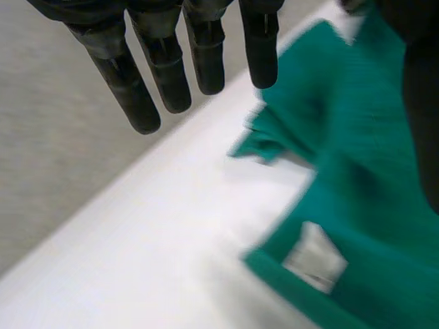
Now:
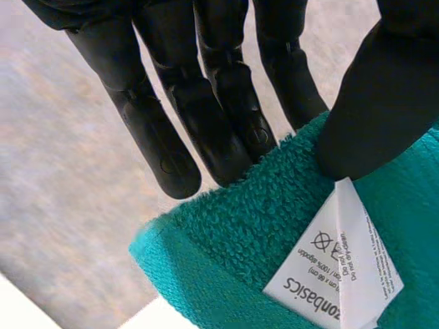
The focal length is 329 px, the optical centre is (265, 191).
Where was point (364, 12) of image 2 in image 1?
out of view
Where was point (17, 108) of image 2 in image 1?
out of view
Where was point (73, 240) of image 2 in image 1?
out of view
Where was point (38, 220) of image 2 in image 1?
out of view
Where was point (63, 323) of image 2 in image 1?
out of view
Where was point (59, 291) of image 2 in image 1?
out of view
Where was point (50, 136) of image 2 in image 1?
out of view
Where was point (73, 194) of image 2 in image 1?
out of view
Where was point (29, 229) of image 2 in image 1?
out of view
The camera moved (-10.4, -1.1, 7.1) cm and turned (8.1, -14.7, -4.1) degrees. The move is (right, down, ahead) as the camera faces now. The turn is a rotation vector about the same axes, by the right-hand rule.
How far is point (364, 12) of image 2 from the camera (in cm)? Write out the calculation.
Same point in image 1: out of view, so can't triangulate
Estimated depth ≈ 73.9 cm
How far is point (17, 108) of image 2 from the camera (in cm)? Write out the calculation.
Same point in image 1: out of view, so can't triangulate
Estimated depth ≈ 56.8 cm
